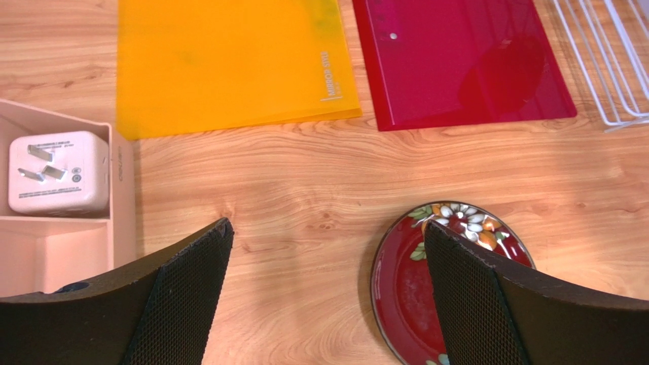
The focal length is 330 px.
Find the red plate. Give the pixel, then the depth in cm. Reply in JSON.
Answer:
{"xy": [403, 281], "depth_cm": 29.4}

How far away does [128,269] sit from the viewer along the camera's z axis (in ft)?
0.289

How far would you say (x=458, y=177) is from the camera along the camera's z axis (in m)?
0.341

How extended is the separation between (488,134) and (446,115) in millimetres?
51

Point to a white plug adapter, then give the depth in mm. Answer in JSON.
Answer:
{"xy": [53, 172], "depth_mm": 229}

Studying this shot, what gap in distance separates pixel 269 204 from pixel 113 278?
0.229 metres

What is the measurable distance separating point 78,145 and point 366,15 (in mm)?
314

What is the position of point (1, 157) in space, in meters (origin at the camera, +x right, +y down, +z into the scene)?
(-0.224, -0.019, 0.223)

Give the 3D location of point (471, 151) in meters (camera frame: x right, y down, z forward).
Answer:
(0.153, -0.036, 0.352)

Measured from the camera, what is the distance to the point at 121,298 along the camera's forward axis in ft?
0.229

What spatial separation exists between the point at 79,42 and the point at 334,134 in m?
0.278

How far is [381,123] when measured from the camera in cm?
34.4

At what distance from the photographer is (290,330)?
0.279m

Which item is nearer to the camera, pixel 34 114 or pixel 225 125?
pixel 34 114

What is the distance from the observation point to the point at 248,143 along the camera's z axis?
324 mm

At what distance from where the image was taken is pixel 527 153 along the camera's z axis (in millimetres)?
361

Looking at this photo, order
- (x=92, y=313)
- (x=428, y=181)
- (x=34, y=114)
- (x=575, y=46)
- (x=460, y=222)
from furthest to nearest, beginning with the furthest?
1. (x=575, y=46)
2. (x=428, y=181)
3. (x=460, y=222)
4. (x=34, y=114)
5. (x=92, y=313)

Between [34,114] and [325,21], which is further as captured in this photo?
[325,21]

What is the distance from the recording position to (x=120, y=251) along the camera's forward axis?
25.3 centimetres
